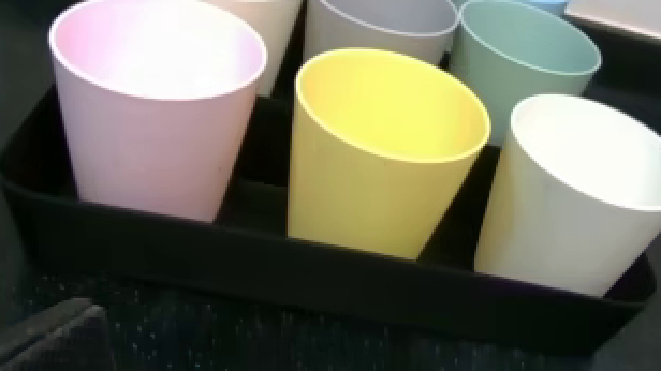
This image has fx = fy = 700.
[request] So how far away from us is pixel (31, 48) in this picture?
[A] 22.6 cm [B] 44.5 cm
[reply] [B]
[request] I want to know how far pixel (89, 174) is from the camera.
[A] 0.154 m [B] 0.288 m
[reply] [B]
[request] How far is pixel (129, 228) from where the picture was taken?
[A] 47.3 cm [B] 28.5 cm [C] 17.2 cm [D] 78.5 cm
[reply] [B]
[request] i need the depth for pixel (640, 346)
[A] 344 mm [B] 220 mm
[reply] [A]
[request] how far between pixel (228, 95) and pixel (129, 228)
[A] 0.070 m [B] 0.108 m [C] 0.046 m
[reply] [A]
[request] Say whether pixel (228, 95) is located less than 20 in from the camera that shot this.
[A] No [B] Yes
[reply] [B]
